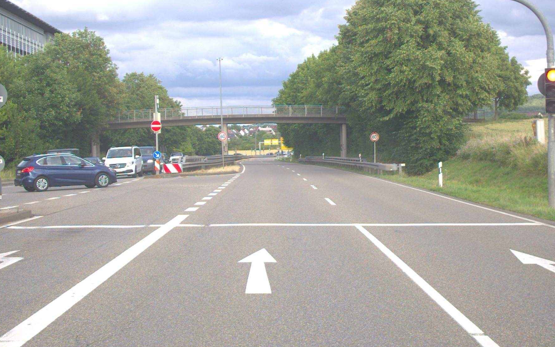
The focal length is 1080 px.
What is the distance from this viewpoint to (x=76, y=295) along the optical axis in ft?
36.1

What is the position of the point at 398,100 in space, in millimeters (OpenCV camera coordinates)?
(7204, -4319, 63843)

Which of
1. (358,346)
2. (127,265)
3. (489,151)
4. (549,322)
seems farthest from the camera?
(489,151)

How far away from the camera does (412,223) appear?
21.2 m

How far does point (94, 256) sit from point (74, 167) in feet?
101

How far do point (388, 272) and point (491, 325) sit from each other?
3.84m

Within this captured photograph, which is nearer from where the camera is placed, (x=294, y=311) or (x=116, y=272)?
(x=294, y=311)

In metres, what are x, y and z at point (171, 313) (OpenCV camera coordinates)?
(-0.97, 1.27, 9.83)

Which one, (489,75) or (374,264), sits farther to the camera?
(489,75)

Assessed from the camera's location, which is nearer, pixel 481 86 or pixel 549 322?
pixel 549 322

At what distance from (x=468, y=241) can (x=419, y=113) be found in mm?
47623

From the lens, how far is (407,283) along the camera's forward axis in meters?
12.0

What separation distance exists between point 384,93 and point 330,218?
40744mm

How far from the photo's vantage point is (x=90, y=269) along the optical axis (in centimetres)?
1339

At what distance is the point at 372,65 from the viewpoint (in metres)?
63.6

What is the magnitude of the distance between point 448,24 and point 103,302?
5595 cm

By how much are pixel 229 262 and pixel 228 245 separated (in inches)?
105

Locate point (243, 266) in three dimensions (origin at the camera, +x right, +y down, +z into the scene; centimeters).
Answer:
(-43, 116, 1360)

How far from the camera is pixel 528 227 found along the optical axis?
20040 mm

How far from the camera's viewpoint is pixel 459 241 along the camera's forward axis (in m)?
17.3

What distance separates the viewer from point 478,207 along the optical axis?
26870mm

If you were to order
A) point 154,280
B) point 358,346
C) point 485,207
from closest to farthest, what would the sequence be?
point 358,346 < point 154,280 < point 485,207

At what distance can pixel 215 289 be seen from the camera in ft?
37.0
